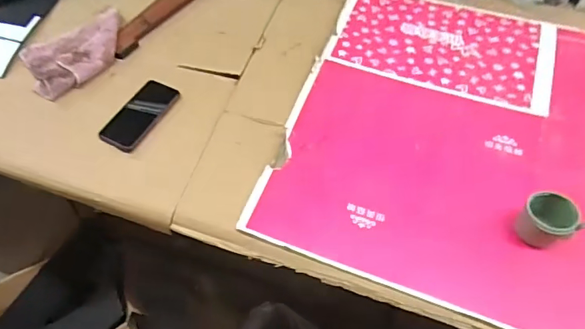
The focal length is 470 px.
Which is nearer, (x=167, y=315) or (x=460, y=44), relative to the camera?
(x=460, y=44)

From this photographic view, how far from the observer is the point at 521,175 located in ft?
2.79

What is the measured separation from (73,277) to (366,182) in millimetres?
851

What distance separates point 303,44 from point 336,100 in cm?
16.4

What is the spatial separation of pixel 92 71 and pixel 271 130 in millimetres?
385

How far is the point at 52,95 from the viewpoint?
86.7cm

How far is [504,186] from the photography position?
840 mm

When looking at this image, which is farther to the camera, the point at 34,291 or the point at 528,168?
the point at 34,291

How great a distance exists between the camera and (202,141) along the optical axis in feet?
2.80

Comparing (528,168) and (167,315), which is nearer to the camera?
(528,168)

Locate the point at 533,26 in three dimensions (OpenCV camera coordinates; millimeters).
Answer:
(478, -276, 1072)

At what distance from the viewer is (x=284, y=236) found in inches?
29.65

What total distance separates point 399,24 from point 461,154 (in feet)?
1.11

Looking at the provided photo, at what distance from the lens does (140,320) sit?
1236mm

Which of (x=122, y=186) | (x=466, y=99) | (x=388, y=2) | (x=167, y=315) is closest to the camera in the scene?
(x=122, y=186)

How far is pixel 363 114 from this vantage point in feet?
2.93

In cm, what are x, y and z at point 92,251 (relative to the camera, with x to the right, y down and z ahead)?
(-55.0, 23.8, 121.8)

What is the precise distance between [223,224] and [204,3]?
554 mm

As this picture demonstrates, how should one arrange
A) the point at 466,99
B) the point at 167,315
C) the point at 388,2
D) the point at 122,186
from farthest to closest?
the point at 167,315 > the point at 388,2 > the point at 466,99 > the point at 122,186

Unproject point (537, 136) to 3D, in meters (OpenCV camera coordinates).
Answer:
(0.412, -0.044, 0.895)

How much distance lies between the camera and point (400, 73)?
0.97 metres

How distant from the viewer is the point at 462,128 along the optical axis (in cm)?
89.1

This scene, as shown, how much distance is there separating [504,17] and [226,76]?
0.59m
